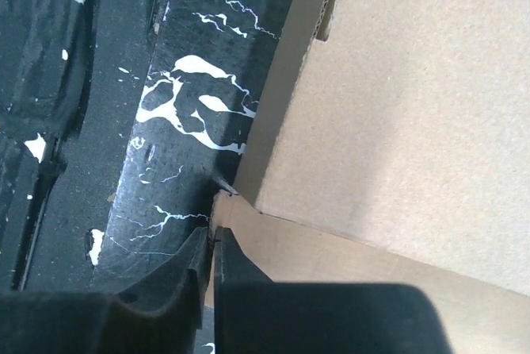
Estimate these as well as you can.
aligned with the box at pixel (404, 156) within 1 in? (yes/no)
no
